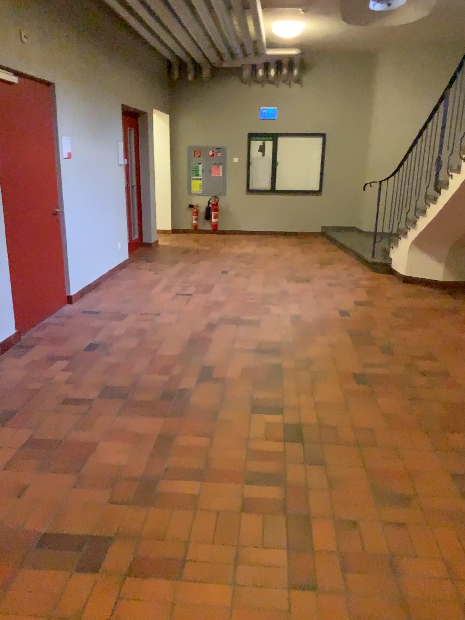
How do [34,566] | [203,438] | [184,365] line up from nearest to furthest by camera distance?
[34,566], [203,438], [184,365]

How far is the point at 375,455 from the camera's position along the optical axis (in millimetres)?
2717

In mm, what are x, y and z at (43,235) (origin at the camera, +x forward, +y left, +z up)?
(4777, 1746, 634)

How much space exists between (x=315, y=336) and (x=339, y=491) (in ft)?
7.18

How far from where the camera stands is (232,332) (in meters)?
4.62

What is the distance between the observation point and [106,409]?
10.4ft

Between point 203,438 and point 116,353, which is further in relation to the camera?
point 116,353

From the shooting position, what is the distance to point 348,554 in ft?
6.68

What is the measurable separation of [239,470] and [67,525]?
2.79 ft

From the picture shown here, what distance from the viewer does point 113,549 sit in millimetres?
2037

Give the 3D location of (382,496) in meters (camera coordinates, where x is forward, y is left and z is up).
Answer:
(2.38, -0.70, -0.90)

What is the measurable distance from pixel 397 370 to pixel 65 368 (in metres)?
2.45

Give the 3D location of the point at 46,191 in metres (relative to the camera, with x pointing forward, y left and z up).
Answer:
(4.78, 1.73, 1.04)

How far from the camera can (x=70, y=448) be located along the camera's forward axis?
2.74 metres

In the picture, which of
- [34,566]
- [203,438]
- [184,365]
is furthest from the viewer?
[184,365]

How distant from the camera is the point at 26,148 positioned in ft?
14.4

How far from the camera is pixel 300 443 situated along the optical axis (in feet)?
9.30

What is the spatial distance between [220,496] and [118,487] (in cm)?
48

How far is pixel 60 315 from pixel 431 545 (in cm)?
389

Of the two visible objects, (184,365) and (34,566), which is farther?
(184,365)

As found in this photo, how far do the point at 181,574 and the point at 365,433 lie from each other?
1405 mm

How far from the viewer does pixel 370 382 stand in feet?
11.8
